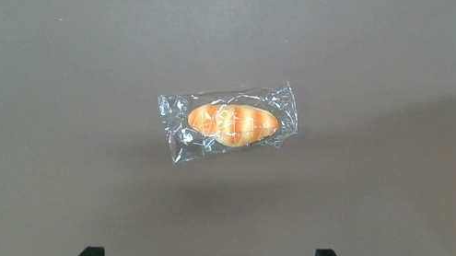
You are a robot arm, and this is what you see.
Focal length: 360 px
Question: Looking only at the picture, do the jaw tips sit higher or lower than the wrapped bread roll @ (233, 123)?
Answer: lower

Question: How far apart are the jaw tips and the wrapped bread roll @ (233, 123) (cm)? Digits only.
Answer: 34.6

